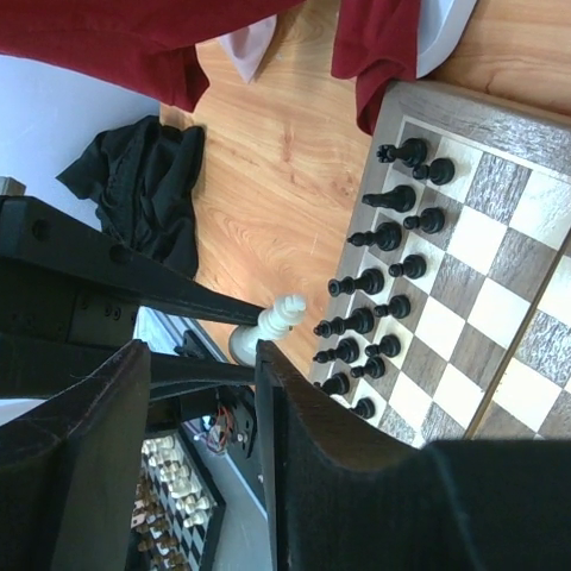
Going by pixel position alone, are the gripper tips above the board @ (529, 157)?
No.

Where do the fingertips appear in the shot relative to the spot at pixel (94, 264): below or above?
The fingertips appear below the spot at pixel (94, 264) in the shot.

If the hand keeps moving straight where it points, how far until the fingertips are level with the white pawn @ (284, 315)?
The white pawn @ (284, 315): 3.5 cm.

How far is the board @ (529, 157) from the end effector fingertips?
roughly 20.5 cm

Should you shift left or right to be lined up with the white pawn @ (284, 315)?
Easy: right.

